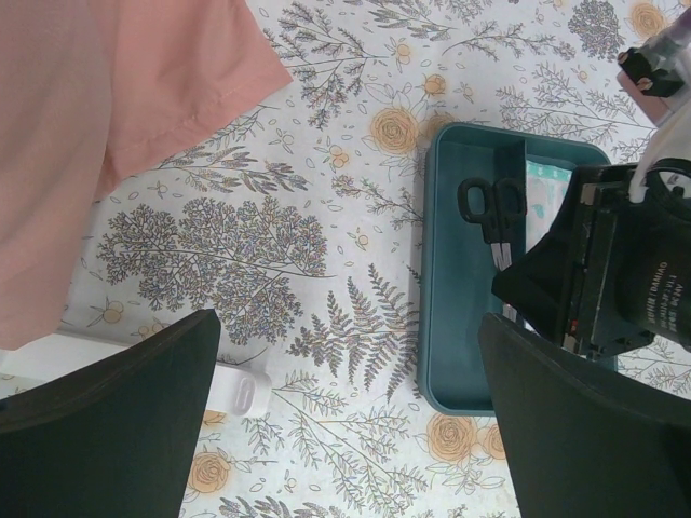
**How far is the point at x=266, y=495 from where the picture was taken? Tell me briefly.**
Somewhere near 31.2 centimeters.

**Camera distance of the point at x=397, y=267? Answer in a sentence.**
It's 35.3 centimeters away.

**Could you estimate how far the point at x=315, y=233 is from the camera? Tell me briefly.**
Estimated at 34.5 centimeters.

